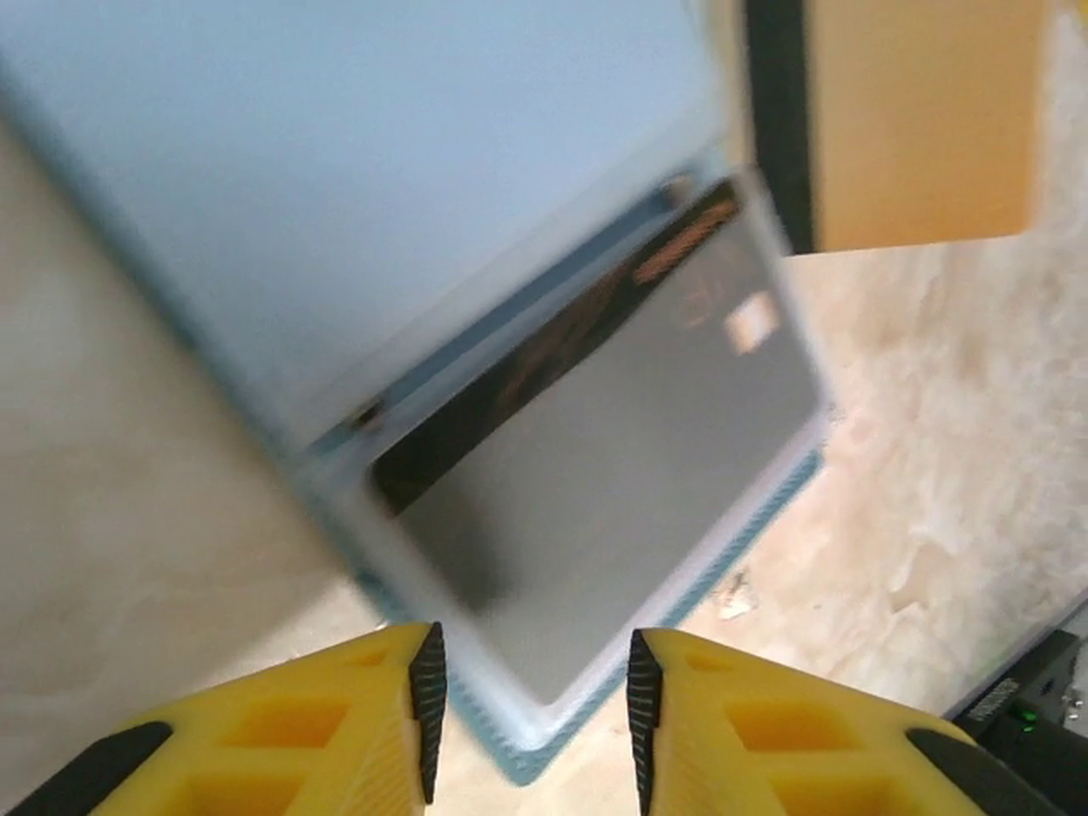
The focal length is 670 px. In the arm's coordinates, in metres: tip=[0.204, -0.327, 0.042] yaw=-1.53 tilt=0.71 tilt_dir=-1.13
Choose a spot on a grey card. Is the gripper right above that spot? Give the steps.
Grey card: pixel (629, 459)
Where the gripper would land: (470, 609)
Error right in the image: about 0.033 m
Error up in the image: about 0.021 m
Image right, in the arm's axes = (cos(yaw), sin(yaw)) = (cos(-1.53), sin(-1.53)) = (0.041, -0.999)
Image up, in the arm's axes = (-sin(yaw), cos(yaw)) = (0.999, 0.041)
Move = error right * image right + error up * image up = 0.033 * (0.041, -0.999) + 0.021 * (0.999, 0.041) = (0.022, -0.032) m
New position = tip + move = (0.204, -0.327) + (0.022, -0.032) = (0.226, -0.359) m
Distance to move = sqrt(0.022^2 + (-0.032)^2) = 0.039 m
Lined up (within 0.02 m)? 0.039 >= 0.02, so no
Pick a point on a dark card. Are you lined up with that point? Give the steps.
Dark card: pixel (561, 349)
Where the gripper would land: (470, 609)
Error right in the image: about 0.018 m
Error up in the image: about 0.041 m
Image right, in the arm's axes = (cos(yaw), sin(yaw)) = (cos(-1.53), sin(-1.53)) = (0.041, -0.999)
Image up, in the arm's axes = (-sin(yaw), cos(yaw)) = (0.999, 0.041)
Move = error right * image right + error up * image up = 0.018 * (0.041, -0.999) + 0.041 * (0.999, 0.041) = (0.042, -0.016) m
New position = tip + move = (0.204, -0.327) + (0.042, -0.016) = (0.246, -0.343) m
Distance to move = sqrt(0.042^2 + (-0.016)^2) = 0.045 m
Lined up (within 0.02 m)? 0.045 >= 0.02, so no
